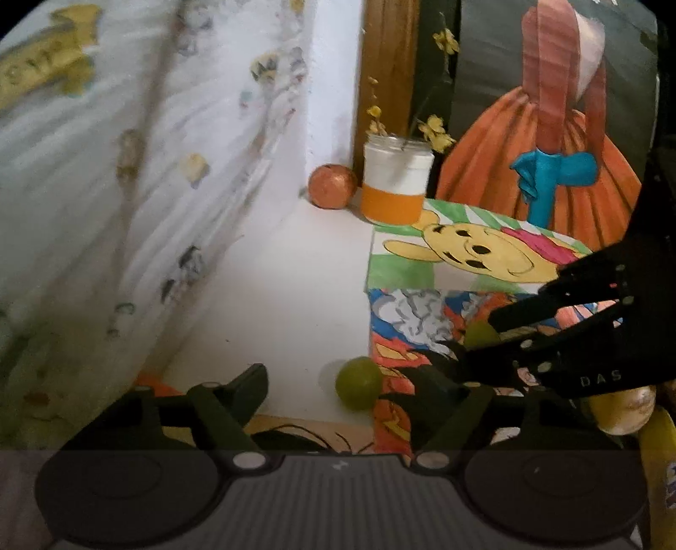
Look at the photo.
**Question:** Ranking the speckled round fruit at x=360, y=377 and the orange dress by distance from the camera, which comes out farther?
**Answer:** The orange dress, it's more distant.

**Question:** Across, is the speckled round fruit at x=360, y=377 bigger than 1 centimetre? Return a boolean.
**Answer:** true

